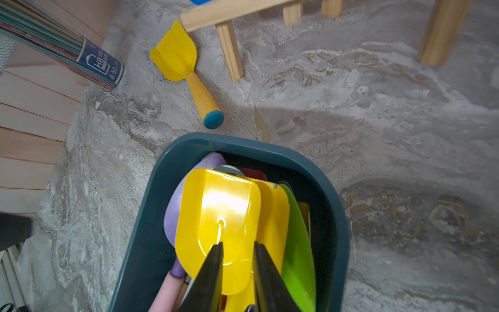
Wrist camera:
[request] When pixel columns are numbered from the right, which object has the smaller column index, the green blade at x=297, y=243 or the top yellow shovel at x=215, y=215?
[reply] The green blade.
[request] After rotating the image a quarter turn to the right, would the green blade at x=297, y=243 sit above or below the top yellow shovel at x=215, y=215?
[reply] Below.
